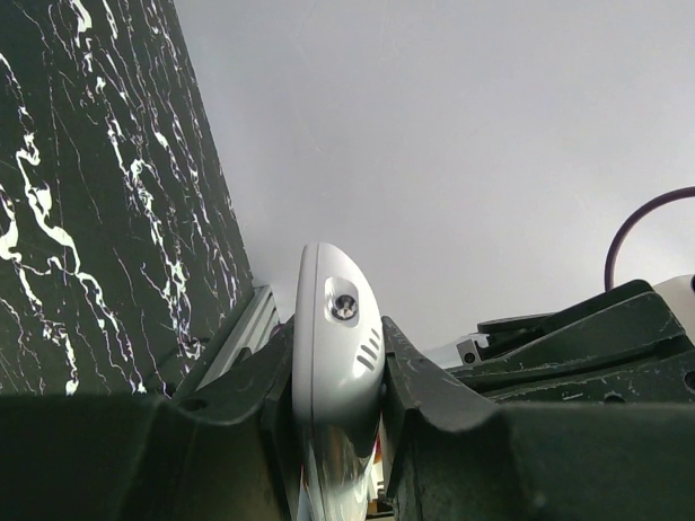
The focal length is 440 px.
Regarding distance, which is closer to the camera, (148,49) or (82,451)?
(82,451)

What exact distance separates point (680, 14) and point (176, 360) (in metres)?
0.839

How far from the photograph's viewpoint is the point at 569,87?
2.269ft

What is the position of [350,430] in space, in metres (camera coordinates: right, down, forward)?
(0.001, 0.034, 0.086)

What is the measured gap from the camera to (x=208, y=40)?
2.243 feet

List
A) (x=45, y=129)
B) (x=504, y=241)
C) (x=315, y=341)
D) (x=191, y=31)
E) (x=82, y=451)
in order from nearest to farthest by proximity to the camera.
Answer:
(x=82, y=451)
(x=315, y=341)
(x=45, y=129)
(x=191, y=31)
(x=504, y=241)

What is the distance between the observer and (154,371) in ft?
1.274

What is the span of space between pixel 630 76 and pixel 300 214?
56.9 cm

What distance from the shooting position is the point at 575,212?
75.6 cm

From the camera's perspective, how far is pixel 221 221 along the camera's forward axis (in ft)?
2.087

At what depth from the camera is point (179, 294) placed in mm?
467

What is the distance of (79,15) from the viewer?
383 mm

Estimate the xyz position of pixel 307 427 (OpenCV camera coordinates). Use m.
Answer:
(-0.008, 0.032, 0.083)

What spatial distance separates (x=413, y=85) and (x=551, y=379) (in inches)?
24.52

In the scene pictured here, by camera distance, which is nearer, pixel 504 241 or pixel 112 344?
pixel 112 344

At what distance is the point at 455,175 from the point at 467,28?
222mm

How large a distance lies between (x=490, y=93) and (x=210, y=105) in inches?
17.34

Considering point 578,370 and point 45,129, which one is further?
point 45,129

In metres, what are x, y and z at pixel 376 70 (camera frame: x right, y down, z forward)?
(0.045, -0.299, 0.696)

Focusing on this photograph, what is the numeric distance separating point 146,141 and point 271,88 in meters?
0.305

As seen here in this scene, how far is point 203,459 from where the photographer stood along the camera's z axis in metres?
0.041

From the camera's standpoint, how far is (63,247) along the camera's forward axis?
308mm

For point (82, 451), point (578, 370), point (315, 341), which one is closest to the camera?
point (82, 451)
